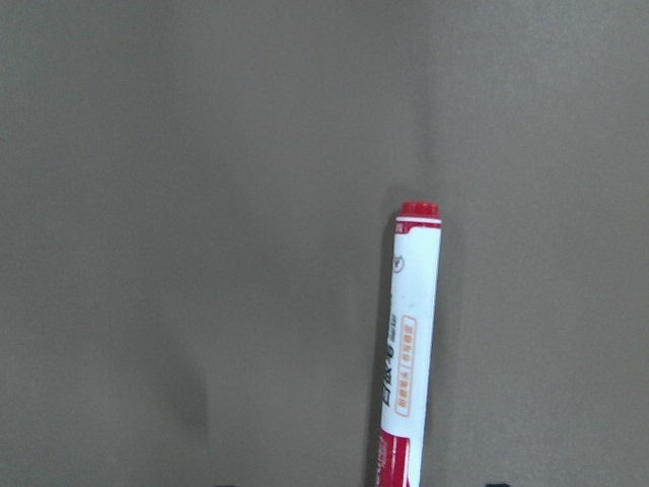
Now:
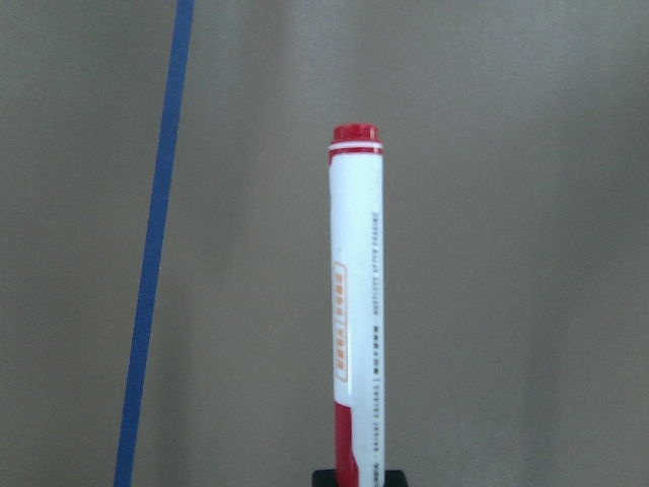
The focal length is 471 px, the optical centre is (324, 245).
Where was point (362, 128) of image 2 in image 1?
moved
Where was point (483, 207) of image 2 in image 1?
out of view
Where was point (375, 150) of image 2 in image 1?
moved
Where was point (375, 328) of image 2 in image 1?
moved
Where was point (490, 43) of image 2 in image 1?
out of view
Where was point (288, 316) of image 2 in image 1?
out of view
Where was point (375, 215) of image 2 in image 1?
moved
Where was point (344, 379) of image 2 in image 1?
moved
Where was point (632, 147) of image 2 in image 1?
out of view
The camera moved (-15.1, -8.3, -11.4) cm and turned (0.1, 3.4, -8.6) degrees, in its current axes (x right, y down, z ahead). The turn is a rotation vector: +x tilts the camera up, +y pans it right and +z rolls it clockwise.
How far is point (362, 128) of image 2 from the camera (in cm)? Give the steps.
Same point in image 1: it moved, so can't triangulate
Depth by eye: about 11.9 cm
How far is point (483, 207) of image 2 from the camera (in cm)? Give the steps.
Same point in image 1: out of view, so can't triangulate
Depth by eye: about 28.4 cm
